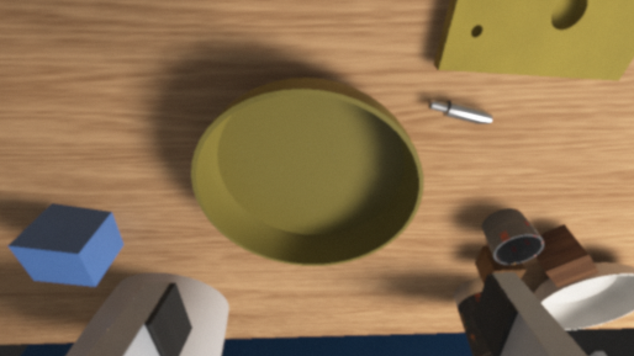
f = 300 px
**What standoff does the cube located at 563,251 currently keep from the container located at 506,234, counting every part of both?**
about 21 millimetres

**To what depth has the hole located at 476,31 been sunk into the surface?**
about 4 millimetres

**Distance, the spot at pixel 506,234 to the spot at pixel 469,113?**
about 101 millimetres

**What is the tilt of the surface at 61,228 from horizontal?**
about 90°

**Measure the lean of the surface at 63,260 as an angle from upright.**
about 90°

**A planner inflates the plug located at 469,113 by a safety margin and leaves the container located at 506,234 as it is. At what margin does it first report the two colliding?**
about 86 millimetres

